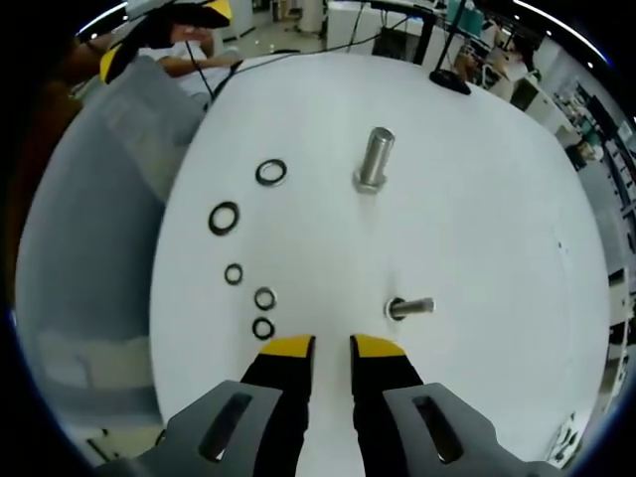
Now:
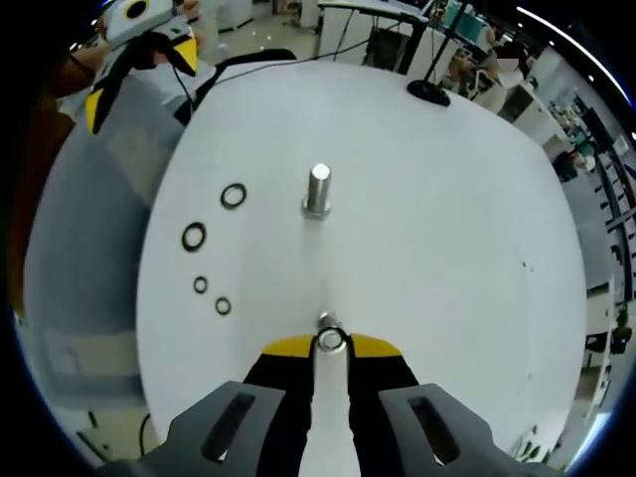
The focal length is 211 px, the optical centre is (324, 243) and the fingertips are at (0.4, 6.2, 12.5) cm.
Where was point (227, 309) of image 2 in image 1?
[270, 303]
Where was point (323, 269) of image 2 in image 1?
[380, 250]
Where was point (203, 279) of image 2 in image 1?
[236, 267]
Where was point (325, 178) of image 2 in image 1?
[389, 138]
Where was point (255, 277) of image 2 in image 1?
[304, 261]
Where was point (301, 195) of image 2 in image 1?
[352, 167]
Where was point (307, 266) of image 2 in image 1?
[366, 244]
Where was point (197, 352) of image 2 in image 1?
[229, 359]
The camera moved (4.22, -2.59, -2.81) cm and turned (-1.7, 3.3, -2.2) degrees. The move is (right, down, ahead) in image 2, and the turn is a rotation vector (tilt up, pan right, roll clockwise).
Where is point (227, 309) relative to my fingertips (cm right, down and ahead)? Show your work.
In image 1: (270, 303)
Lens distortion: too large to triangulate
Estimated depth ≈ 18.7 cm
Right of the camera ≈ -9.7 cm
Down from the camera ≈ 6.6 cm
From the fingertips = (right, down, depth) - fingertips = (-9.7, 6.6, 18.7) - (0.4, 6.2, 12.5) = (-10.1, 0.4, 6.2) cm
Between the fingers? no
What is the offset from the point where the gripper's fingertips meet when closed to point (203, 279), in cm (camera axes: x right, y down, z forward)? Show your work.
In image 1: (236, 267)
Lens distortion: too large to triangulate
Estimated depth ≈ 19.3 cm
Right of the camera ≈ -12.8 cm
Down from the camera ≈ 3.8 cm
From the fingertips = (right, down, depth) - fingertips = (-12.8, 3.8, 19.3) - (0.4, 6.2, 12.5) = (-13.2, -2.4, 6.8) cm
Between the fingers? no
